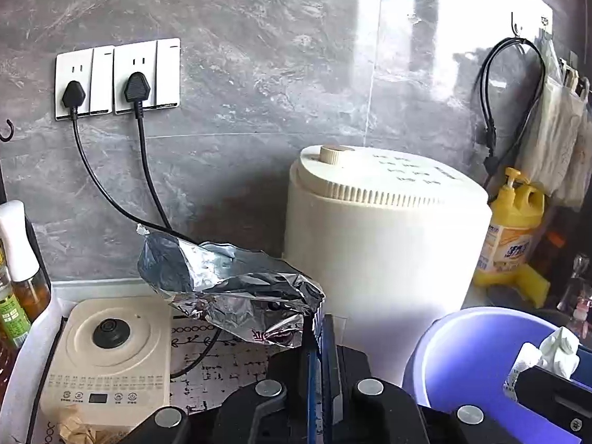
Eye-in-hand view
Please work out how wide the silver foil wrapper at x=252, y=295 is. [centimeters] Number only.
3.2
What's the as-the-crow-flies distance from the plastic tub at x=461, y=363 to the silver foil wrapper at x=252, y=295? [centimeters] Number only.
24.5
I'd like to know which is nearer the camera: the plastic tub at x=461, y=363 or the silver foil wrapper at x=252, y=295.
silver foil wrapper
